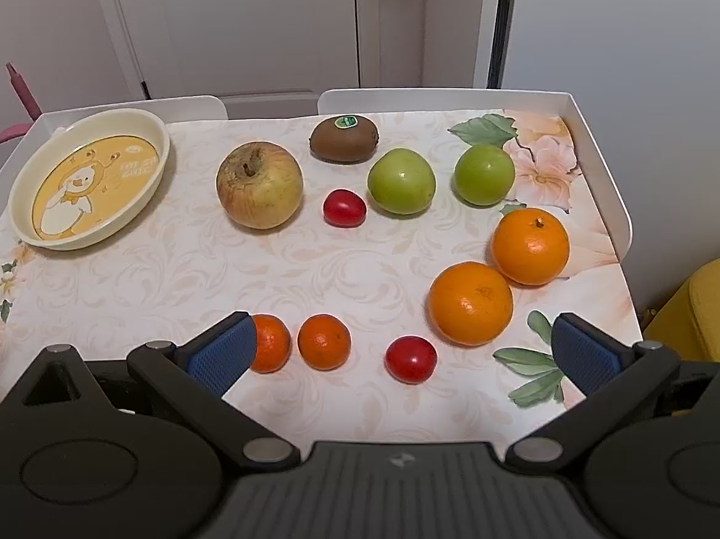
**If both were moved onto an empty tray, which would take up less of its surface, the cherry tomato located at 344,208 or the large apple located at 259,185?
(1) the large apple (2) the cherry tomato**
2

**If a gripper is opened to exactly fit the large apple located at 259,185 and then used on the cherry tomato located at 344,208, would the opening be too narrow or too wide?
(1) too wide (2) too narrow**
1

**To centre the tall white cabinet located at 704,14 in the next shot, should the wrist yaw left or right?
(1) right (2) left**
1

